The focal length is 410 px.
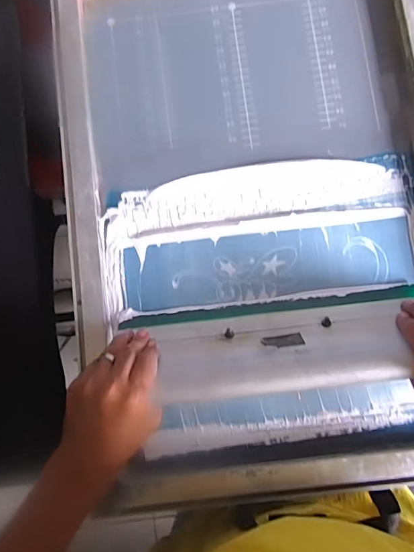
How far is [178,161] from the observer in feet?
1.661

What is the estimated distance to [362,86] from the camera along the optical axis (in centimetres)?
51.3

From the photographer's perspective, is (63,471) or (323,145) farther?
(323,145)

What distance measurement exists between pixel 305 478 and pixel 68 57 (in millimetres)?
559

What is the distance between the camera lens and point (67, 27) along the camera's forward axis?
49.3 centimetres

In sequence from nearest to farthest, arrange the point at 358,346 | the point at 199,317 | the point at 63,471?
the point at 63,471, the point at 358,346, the point at 199,317

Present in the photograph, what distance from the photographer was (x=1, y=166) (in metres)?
0.510

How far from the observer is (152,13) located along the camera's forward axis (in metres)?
0.516

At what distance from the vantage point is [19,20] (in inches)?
20.41

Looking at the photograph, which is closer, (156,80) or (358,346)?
(358,346)

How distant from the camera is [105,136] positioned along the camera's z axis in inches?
20.03

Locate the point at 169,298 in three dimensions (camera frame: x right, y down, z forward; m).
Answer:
(-0.046, 0.026, 0.495)

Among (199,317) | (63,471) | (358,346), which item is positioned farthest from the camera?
(199,317)

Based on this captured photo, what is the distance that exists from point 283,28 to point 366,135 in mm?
175

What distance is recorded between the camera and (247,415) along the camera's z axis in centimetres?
48.4

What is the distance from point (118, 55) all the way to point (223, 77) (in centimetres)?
14.1

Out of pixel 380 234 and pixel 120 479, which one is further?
pixel 380 234

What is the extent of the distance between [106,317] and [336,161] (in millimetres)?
336

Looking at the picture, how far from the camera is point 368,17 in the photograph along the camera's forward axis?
51.9 cm

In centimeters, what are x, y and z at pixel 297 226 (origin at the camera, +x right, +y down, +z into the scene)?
(10.8, -6.0, 49.7)

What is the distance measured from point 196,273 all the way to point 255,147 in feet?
0.570

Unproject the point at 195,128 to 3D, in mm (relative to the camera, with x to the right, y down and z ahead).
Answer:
(-15, -185, 508)

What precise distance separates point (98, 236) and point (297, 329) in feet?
0.806
